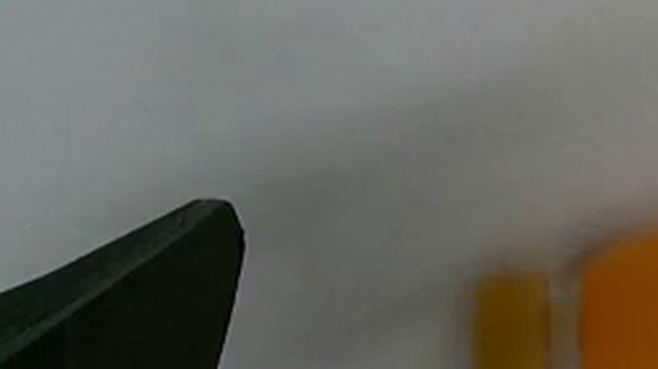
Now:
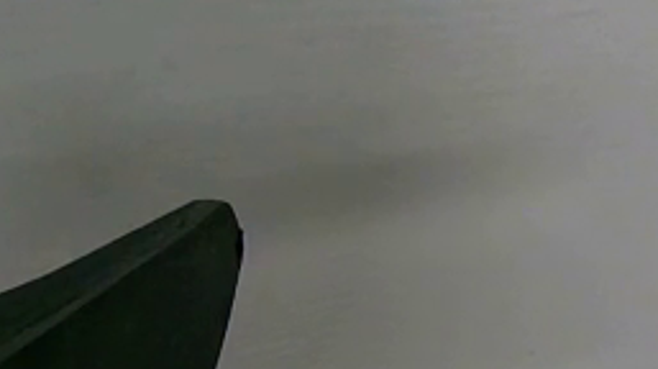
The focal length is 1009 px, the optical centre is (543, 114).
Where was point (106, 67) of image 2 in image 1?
out of view
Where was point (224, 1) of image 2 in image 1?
out of view
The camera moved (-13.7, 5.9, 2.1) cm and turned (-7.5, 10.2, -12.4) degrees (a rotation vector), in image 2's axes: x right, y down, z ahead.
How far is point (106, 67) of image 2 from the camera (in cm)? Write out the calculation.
Same point in image 1: out of view, so can't triangulate
Depth ≈ 22.2 cm
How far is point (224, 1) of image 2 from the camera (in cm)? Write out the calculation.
Same point in image 1: out of view, so can't triangulate
Depth ≈ 22.6 cm
